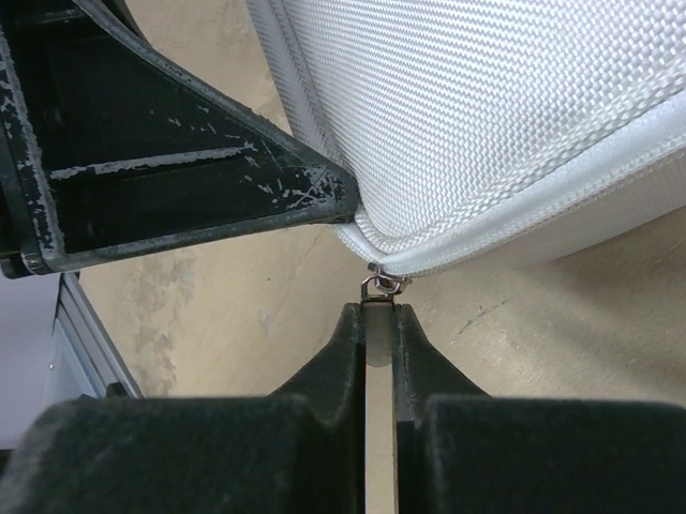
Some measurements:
Distance between the surface at (110, 106) and the surface at (634, 110) please
Use mm.

128 millimetres

does the surface at (162, 224) exceed 210 millimetres in distance from the camera

no

Depth comparison between the surface at (241, 353) and the surface at (110, 106): which is farther?

the surface at (241, 353)

Tell me whether the surface at (634, 110) is closer to the camera than the surface at (39, 254).

yes

Say the depth of the surface at (615, 290). Use mm.

163 millimetres

From where this photo was taken, how far away is the surface at (337, 30)? Use mm.

148 millimetres

